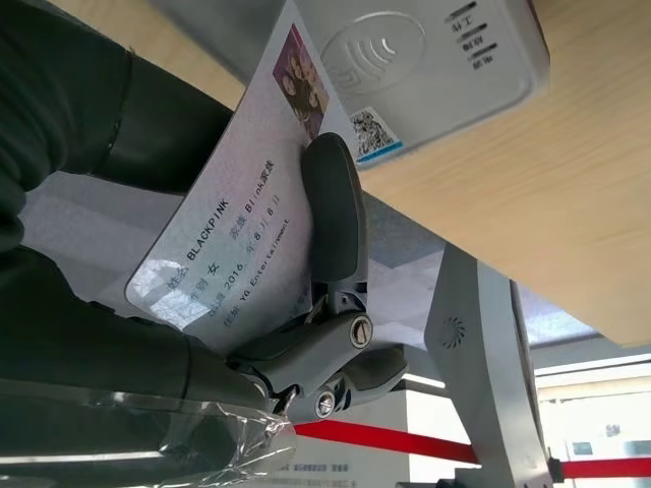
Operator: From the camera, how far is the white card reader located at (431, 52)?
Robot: 13.2cm
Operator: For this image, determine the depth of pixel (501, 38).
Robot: 12.7cm
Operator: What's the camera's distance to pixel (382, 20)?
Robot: 12.6cm
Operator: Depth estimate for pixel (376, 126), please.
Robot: 16.0cm
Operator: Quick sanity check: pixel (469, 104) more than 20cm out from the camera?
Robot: no
